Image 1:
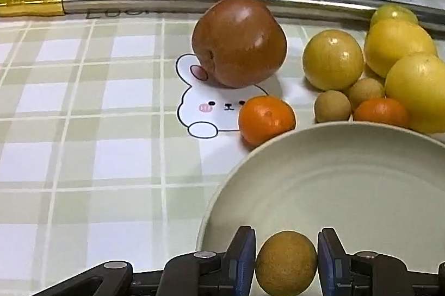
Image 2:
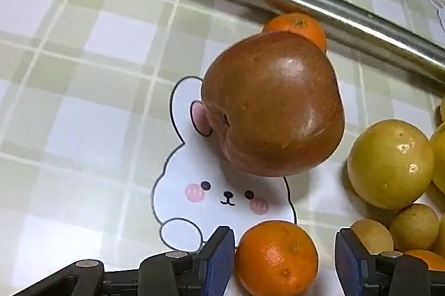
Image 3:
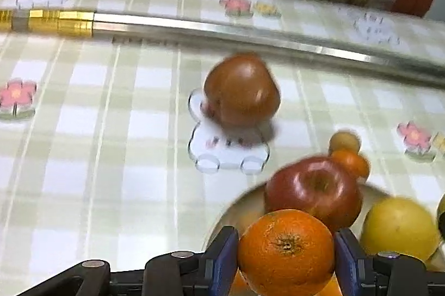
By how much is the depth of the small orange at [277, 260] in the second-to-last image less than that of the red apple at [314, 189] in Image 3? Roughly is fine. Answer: 118 millimetres.
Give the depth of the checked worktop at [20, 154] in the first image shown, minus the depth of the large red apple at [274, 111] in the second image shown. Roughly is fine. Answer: 54 millimetres.
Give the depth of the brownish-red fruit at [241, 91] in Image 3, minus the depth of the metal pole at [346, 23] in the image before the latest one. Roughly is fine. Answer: 75 millimetres.
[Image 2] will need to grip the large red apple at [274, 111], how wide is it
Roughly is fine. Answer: 60 millimetres.
